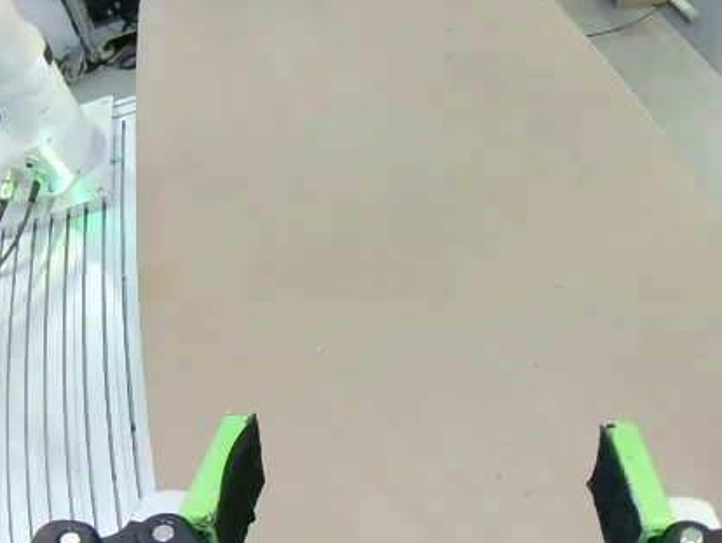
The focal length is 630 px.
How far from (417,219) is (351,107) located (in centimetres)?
18.8

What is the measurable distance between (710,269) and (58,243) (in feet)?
2.78

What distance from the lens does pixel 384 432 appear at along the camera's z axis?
506 millimetres

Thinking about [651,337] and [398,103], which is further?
[398,103]

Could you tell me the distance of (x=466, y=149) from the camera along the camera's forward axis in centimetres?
66.6

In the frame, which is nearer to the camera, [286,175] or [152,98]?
[286,175]

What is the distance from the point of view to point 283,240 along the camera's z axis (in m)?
0.63

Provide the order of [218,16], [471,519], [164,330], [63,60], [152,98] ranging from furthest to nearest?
[63,60], [218,16], [152,98], [164,330], [471,519]

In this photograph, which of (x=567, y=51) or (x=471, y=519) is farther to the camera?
(x=567, y=51)

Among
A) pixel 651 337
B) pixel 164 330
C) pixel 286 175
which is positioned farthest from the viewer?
pixel 286 175

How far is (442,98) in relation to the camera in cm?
71.6

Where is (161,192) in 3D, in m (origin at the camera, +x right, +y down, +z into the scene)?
(-0.229, -0.088, 0.686)

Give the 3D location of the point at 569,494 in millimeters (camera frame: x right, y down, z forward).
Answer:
(164, 179, 456)

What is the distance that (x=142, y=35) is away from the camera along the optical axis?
877 mm

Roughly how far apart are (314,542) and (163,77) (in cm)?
63.7

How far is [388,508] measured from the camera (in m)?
0.47

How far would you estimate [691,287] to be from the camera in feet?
1.77

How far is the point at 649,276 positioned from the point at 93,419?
63.8 centimetres

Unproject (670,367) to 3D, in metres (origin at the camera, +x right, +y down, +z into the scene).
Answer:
(0.273, 0.087, 0.501)

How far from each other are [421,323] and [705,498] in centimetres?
29.3

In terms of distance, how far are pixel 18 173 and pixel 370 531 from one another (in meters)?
0.74

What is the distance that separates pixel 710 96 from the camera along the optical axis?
74.10 inches

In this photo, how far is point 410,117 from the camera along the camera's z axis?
70.2 cm
